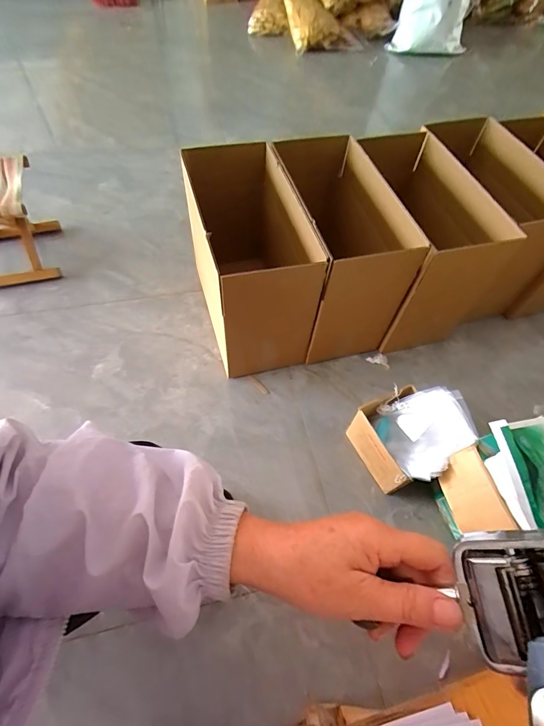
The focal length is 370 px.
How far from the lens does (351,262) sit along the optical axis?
2.367 ft

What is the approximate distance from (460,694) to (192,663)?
583 mm

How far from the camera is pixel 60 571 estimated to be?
24.5cm

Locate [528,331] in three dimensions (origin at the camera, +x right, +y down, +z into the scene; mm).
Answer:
(771, -95, 1115)

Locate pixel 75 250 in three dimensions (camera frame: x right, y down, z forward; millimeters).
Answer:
(-635, -364, 1198)

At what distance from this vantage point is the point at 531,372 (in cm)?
104.8

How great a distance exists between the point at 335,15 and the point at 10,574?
274.8cm

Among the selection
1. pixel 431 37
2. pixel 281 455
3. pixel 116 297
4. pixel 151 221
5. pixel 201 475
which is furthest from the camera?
pixel 431 37

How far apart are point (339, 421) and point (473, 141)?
2.862 feet

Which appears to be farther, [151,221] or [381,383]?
[151,221]

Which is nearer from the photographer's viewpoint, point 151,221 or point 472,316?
point 472,316

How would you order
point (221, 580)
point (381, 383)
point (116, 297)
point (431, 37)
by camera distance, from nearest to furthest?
point (221, 580)
point (381, 383)
point (116, 297)
point (431, 37)

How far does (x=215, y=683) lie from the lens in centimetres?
65.7

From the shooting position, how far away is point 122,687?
25.02 inches

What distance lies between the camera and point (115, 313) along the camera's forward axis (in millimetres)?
1080

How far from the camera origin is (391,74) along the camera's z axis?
85.05 inches

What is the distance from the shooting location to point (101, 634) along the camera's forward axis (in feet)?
2.223

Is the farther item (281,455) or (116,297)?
(116,297)

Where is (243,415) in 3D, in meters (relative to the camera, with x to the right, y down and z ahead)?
(-0.070, 0.131, 0.923)

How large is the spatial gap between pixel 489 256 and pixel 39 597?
2.926 feet

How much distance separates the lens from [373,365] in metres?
1.007

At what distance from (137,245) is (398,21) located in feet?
6.723

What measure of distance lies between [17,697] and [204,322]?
89.8 cm
